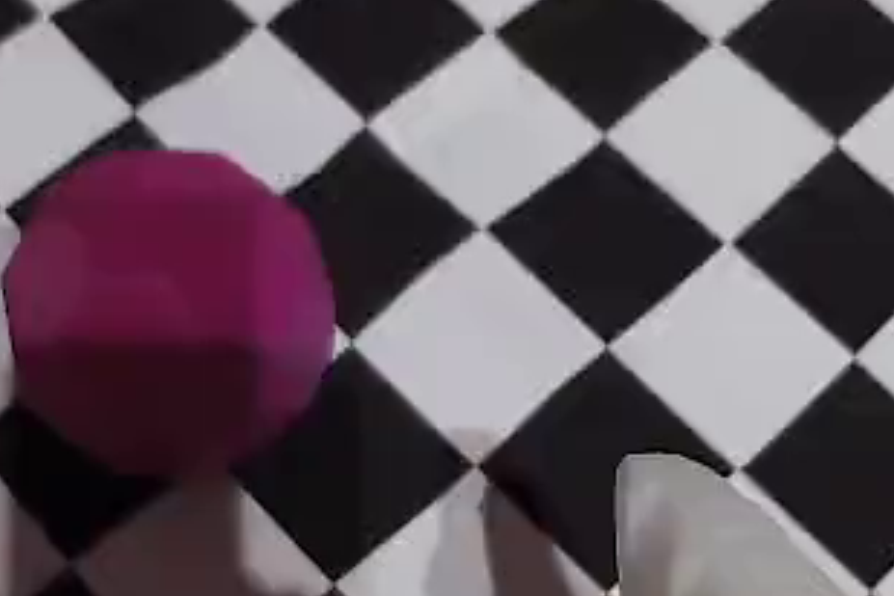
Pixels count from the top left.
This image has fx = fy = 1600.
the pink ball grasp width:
3.2 cm
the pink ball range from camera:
14.4 cm
